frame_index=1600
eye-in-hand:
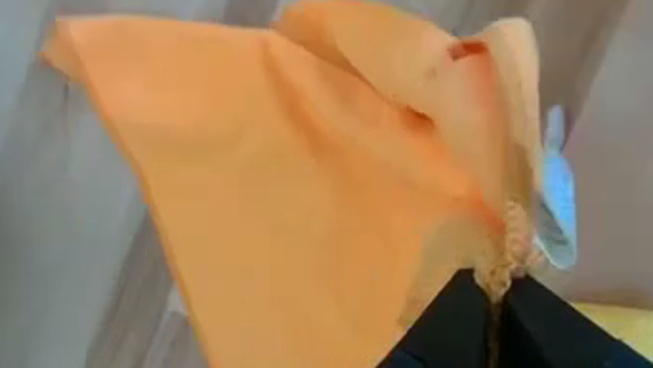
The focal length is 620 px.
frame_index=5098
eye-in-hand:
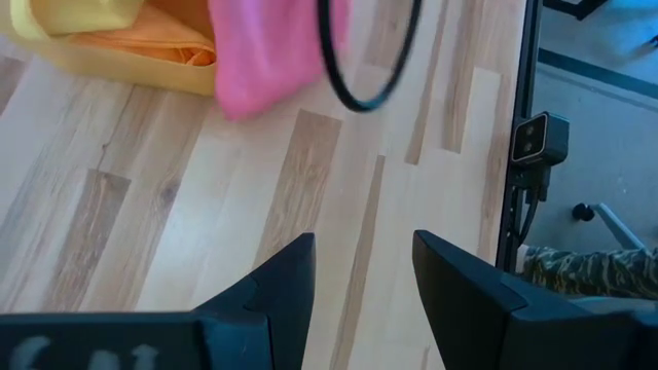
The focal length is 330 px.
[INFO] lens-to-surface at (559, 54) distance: 1393 mm
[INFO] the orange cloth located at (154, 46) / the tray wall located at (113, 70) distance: 65 mm
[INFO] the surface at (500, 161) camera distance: 359 mm
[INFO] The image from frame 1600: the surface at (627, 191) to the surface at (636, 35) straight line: 81 mm
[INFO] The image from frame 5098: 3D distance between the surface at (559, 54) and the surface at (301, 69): 1548 mm
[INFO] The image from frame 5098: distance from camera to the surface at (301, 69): 294 mm
